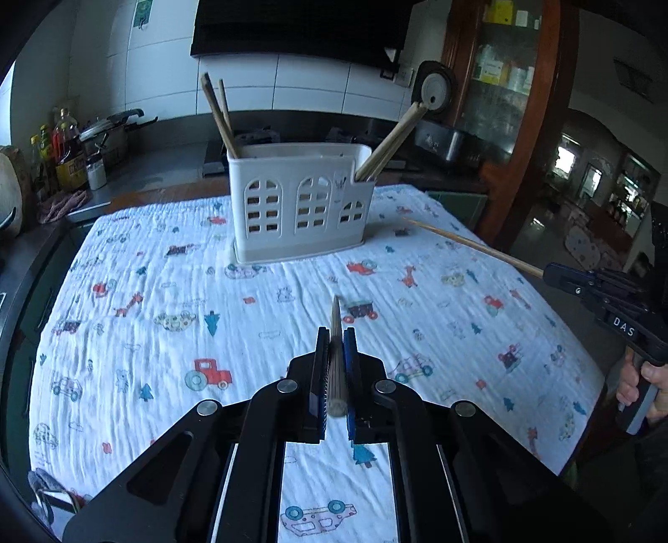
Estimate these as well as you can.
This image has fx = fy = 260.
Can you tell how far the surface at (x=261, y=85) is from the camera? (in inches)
about 33 inches
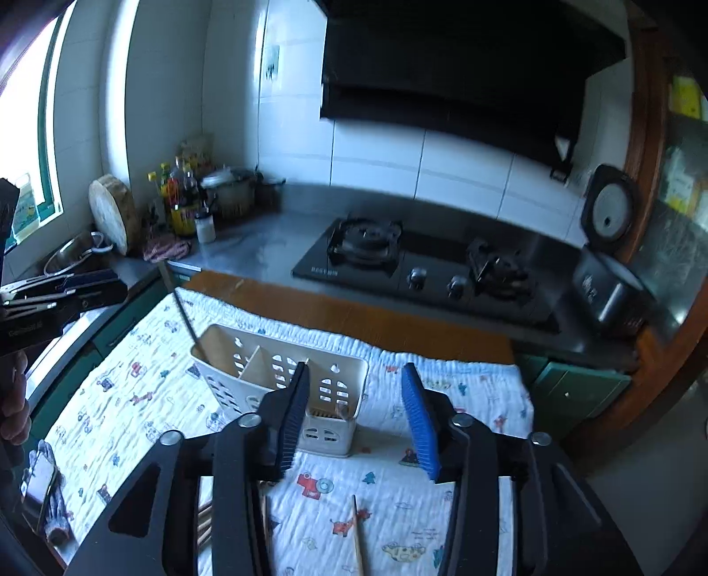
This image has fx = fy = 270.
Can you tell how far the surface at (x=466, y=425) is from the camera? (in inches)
about 3 inches
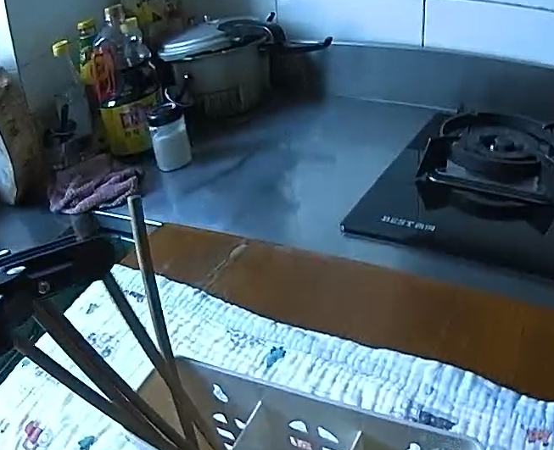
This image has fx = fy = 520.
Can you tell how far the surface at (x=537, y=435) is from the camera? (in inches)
about 14 inches
